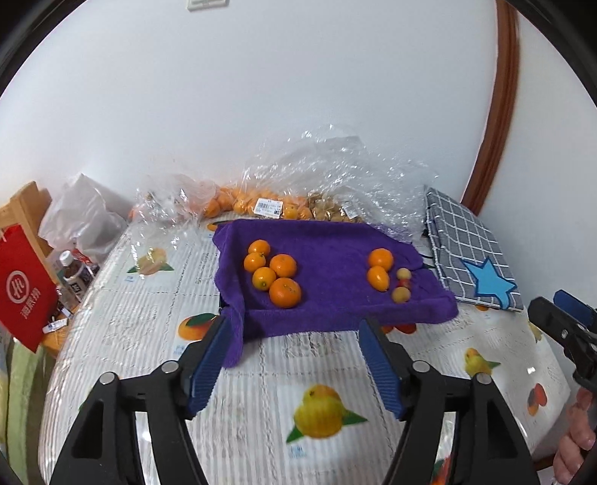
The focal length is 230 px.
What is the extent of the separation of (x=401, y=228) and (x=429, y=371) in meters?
0.408

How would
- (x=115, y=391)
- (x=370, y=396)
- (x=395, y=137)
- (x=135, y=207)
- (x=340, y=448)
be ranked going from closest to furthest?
(x=115, y=391), (x=340, y=448), (x=370, y=396), (x=135, y=207), (x=395, y=137)

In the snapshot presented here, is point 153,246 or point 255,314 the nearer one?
point 255,314

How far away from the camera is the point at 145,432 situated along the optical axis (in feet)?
0.445

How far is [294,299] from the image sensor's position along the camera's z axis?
28.9 cm

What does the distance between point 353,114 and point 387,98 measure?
0.100m

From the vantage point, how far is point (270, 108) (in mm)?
454

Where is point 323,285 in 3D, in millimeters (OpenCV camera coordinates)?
(37, 63, 341)

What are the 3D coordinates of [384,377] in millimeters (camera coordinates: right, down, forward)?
(33, 50, 73)

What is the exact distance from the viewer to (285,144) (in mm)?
496

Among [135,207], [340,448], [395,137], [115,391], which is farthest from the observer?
[395,137]

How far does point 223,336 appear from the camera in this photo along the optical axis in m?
0.095

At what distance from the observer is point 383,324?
289mm

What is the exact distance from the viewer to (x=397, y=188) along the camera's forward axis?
0.445 m

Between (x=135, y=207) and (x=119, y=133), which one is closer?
(x=135, y=207)

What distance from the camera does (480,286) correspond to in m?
0.349

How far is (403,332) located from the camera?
286mm

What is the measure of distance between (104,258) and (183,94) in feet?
1.411

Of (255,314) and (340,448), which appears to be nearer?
(340,448)

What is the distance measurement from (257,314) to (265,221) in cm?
20.4

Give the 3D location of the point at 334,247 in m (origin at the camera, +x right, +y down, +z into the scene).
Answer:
(0.067, 0.008, 0.424)

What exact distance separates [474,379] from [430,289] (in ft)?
1.039

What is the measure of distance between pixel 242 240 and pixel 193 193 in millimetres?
146
